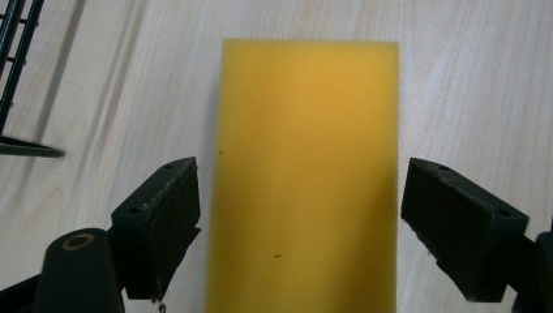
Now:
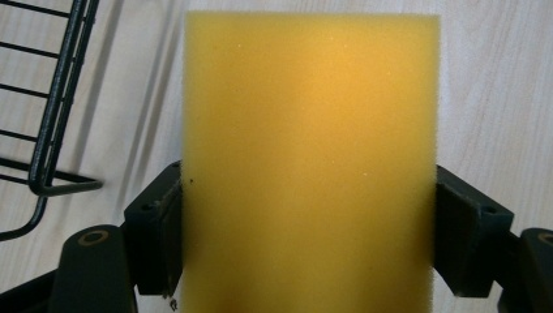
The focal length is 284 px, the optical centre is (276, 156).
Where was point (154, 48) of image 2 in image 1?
[120, 23]
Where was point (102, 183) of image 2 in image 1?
[63, 153]
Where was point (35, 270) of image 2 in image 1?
out of view
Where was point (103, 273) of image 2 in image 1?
on the gripper
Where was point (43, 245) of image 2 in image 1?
[2, 214]
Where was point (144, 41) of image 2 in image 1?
[110, 16]
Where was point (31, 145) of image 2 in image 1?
out of view
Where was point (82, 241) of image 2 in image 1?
on the gripper
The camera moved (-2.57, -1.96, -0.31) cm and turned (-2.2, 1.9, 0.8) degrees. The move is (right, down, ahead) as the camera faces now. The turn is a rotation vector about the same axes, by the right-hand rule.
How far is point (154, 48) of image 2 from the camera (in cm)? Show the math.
Match in image 1: (120, 23)
Lens distortion: small
Without the rotation = (120, 23) rotated by (2.2, -1.9, -0.8) degrees = (102, 9)
Parallax in x = 102 - 154 = -52 px
Pixels from centre = 102 - 276 = -174 px
Depth = (focal length * move right - pixels from centre * move ahead) / parallax = (284 * (-2.57) - (-174) * (-0.31)) / (-52) = (-729.88 - 53.94) / (-52) = -783.82 / (-52) = 15.1 cm
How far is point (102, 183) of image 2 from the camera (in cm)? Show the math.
Match in image 1: (63, 153)
Lens distortion: small
Without the rotation = (63, 153) rotated by (2.2, -1.9, -0.8) degrees = (48, 145)
Parallax in x = 48 - 102 = -54 px
Pixels from centre = 48 - 276 = -228 px
Depth = (focal length * move right - pixels from centre * move ahead) / parallax = (284 * (-2.57) - (-228) * (-0.31)) / (-54) = (-729.88 - 70.68) / (-54) = -800.56 / (-54) = 14.8 cm
